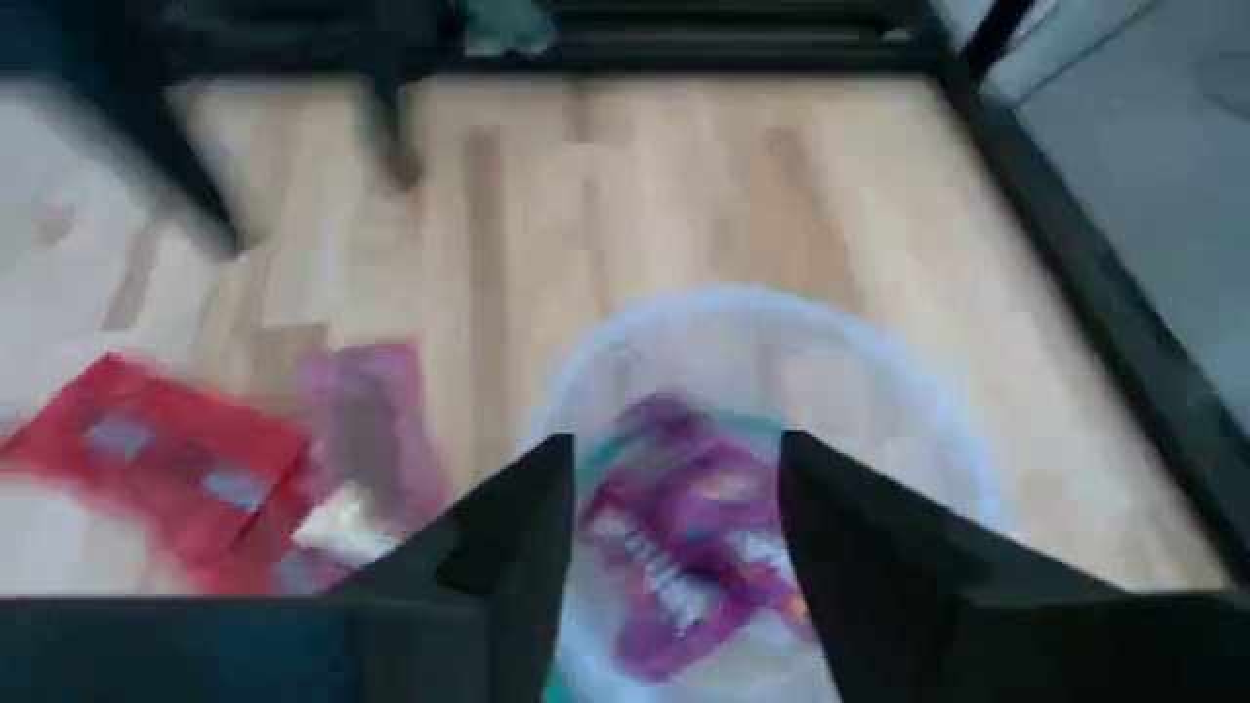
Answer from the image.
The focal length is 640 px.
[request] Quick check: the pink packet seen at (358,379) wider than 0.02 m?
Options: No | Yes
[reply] Yes
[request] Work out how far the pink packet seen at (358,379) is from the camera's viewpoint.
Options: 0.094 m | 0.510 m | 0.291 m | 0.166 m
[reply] 0.291 m
